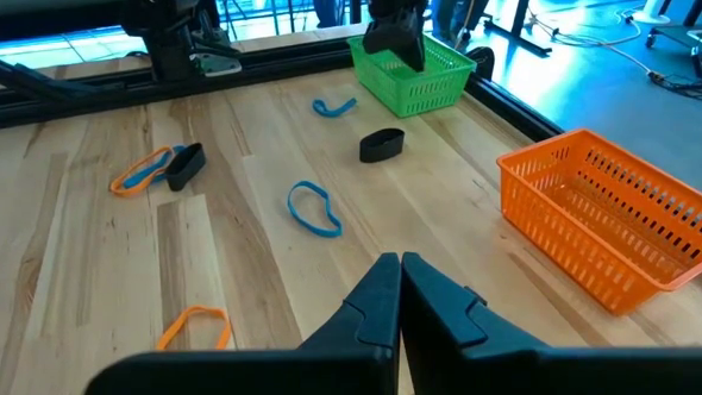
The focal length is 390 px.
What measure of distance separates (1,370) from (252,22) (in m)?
3.431

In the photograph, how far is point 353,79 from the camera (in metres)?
0.571

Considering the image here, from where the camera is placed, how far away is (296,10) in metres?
3.063

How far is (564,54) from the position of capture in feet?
9.094

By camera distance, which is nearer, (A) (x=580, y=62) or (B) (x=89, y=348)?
(B) (x=89, y=348)

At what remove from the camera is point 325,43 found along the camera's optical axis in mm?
626

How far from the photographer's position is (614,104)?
2.216m

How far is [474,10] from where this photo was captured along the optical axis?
273.9 centimetres

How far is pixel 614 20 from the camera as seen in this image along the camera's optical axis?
3.242 metres

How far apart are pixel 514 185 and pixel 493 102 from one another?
21.6 cm

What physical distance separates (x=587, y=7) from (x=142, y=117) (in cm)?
426.4

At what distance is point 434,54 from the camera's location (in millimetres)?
534

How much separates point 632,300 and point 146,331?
0.331 m

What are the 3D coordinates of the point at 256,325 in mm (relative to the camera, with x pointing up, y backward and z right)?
(-90, -274, -66)

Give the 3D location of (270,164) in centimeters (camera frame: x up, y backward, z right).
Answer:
(3.5, -41.6, -8.5)

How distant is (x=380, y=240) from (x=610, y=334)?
18.2 centimetres

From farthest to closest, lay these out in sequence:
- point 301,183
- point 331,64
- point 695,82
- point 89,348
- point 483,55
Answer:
point 695,82 > point 331,64 > point 483,55 > point 301,183 > point 89,348

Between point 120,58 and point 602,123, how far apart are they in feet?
7.469

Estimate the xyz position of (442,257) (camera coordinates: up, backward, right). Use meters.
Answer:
(-0.050, -0.316, 0.075)

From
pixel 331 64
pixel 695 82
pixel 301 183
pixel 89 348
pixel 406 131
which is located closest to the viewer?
pixel 89 348

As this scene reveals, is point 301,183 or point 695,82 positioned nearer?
point 301,183

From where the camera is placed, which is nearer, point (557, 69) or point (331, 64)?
point (331, 64)

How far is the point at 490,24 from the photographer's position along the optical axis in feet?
10.360
